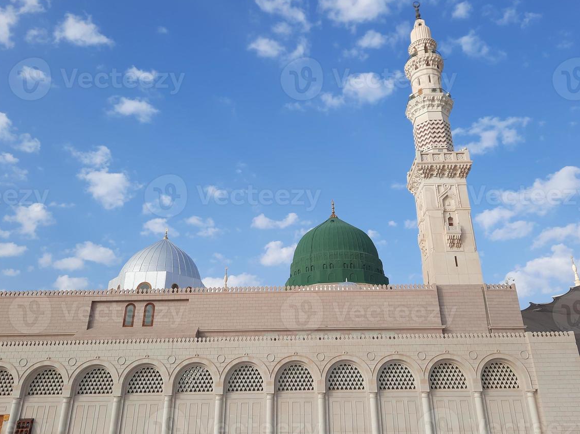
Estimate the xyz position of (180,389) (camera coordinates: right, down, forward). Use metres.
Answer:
(-4.34, 6.88, 18.44)

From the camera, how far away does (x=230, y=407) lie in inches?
713

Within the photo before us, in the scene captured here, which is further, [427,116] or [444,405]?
[427,116]

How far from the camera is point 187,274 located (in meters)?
31.4

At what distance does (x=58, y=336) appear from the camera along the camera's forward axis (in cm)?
2176

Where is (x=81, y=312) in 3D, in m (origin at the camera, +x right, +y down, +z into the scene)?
(-9.97, 4.59, 22.17)

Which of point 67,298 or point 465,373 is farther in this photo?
point 67,298

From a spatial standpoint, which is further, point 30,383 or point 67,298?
point 67,298

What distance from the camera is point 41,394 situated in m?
18.3

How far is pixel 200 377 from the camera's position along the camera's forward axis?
1859 centimetres

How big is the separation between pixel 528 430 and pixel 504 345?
315 cm

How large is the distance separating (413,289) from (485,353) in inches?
191

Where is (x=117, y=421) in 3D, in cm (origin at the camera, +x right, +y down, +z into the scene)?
(-663, 791, 1790)

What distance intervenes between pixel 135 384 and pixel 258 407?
5028 millimetres

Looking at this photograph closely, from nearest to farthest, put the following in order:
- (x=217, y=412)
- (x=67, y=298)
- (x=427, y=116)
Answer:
(x=217, y=412)
(x=67, y=298)
(x=427, y=116)

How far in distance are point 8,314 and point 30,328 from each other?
138 centimetres

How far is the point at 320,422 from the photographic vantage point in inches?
696

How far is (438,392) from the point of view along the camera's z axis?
18165mm

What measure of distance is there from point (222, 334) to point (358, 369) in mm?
6711

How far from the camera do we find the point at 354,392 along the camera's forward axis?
18.3 meters

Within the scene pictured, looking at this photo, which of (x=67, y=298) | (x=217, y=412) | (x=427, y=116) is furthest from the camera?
(x=427, y=116)

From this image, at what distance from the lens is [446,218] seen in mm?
26147

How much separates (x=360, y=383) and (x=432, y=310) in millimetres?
5799
